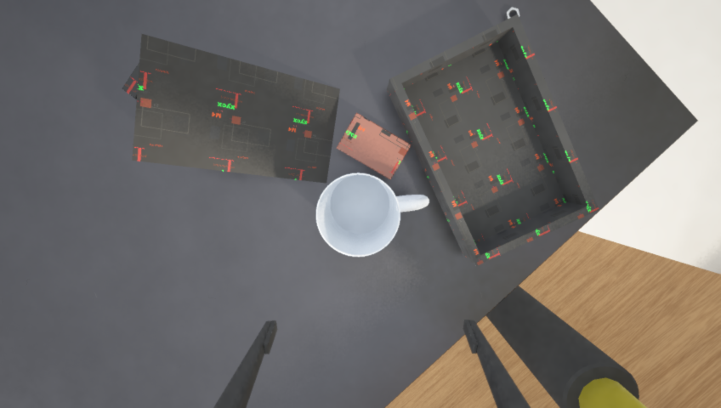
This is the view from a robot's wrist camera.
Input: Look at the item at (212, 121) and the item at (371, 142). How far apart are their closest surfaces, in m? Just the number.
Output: 0.008
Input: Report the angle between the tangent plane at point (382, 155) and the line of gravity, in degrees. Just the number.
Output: 90
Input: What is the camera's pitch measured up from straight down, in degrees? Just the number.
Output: 7
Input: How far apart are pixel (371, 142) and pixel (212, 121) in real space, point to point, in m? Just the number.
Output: 0.159
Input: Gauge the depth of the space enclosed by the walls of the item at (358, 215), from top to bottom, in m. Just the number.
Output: 0.087
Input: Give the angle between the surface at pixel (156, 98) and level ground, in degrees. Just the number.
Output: 30
